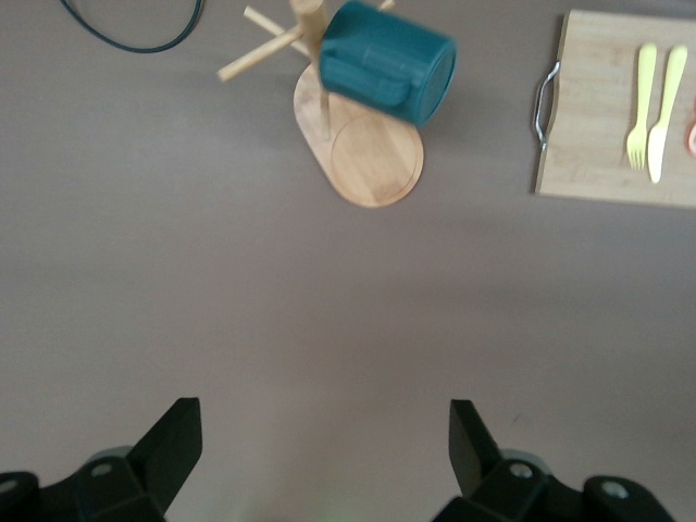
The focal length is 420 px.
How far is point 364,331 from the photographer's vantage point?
64.9 cm

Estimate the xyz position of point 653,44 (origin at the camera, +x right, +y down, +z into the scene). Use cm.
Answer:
(39.8, -29.2, 55.2)

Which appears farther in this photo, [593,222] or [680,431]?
[680,431]

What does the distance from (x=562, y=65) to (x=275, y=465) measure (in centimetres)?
73.9

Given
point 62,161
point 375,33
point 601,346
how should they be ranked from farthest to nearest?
point 601,346
point 62,161
point 375,33

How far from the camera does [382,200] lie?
1.970 ft

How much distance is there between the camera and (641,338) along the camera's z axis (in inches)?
25.75

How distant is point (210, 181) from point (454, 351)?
1.464 ft

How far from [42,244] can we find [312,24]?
0.543 m

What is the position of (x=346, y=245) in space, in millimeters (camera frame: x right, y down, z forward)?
(-8, -30, 622)

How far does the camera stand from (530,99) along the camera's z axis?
583 mm

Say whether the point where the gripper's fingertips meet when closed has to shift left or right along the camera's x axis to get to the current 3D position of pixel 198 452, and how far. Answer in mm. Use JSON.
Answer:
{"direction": "left", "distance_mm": 44}

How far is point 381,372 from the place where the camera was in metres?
0.663

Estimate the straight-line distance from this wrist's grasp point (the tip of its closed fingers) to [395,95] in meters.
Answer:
0.256

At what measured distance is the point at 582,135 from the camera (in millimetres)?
577

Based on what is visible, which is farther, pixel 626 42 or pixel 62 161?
pixel 62 161

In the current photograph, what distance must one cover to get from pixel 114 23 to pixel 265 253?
0.368 metres

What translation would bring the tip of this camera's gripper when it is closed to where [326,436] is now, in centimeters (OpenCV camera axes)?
(-3.0, 21.6, 52.0)

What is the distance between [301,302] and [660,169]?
0.546 meters

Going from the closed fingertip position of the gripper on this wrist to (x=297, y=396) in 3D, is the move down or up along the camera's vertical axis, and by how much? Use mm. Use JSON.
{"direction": "down", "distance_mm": 146}

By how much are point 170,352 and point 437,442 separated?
45.2 centimetres

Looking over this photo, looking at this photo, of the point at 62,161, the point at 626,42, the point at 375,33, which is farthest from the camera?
the point at 62,161

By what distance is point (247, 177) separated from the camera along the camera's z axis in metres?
0.602

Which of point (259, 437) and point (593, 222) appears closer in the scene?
point (593, 222)

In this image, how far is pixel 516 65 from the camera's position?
57.4 centimetres

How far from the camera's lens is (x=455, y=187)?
0.607 metres

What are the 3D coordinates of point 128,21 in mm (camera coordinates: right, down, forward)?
(-299, -328, 561)
